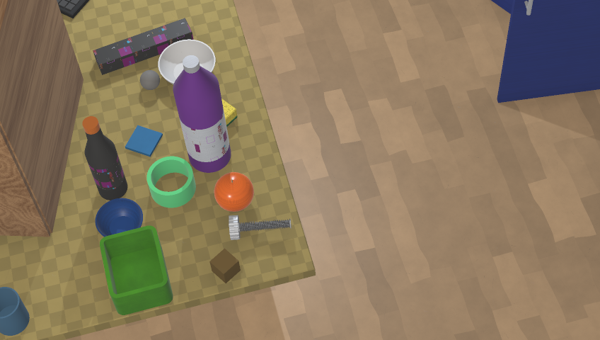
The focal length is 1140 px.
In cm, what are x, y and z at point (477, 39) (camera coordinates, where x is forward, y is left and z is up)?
(332.6, -51.6, 38.0)

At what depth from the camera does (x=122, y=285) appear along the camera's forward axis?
2.205m

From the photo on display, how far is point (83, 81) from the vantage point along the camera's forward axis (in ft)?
8.140

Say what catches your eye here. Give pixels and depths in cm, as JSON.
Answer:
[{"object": "bottle", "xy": [202, 117], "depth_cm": 217.6}, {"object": "bin", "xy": [136, 270], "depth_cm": 222.1}]

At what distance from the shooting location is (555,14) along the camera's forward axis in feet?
9.517

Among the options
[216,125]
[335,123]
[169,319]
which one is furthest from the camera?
[335,123]

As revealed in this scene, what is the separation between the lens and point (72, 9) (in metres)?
2.577

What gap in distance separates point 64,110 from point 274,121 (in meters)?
0.956

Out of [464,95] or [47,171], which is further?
[464,95]

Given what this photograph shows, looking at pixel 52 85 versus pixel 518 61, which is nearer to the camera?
pixel 52 85

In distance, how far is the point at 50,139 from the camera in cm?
225.1

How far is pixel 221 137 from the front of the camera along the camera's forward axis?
2263 mm

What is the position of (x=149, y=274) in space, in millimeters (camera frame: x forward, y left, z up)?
(2215, 292, -202)

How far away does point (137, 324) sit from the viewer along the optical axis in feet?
9.462

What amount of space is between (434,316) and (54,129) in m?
1.101

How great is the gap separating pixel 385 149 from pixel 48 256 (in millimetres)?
1167

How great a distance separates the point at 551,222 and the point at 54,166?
53.36 inches

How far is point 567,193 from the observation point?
119.28 inches
